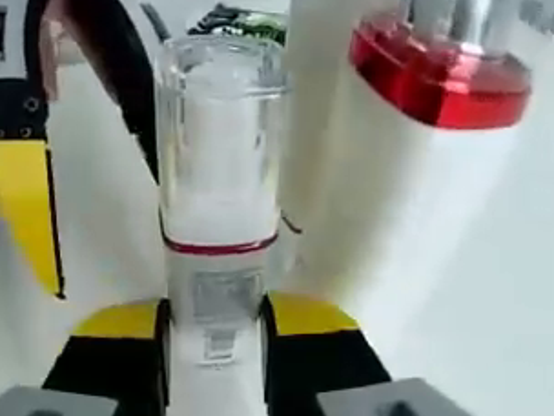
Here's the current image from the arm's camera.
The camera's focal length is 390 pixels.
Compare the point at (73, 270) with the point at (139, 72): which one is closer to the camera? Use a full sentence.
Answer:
Between the point at (139, 72) and the point at (73, 270), the nearer to the camera turns out to be the point at (139, 72).
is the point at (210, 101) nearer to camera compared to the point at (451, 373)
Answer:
yes
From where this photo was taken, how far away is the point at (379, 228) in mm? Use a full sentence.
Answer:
In this image, the depth of the point at (379, 228) is roughly 86 millimeters.
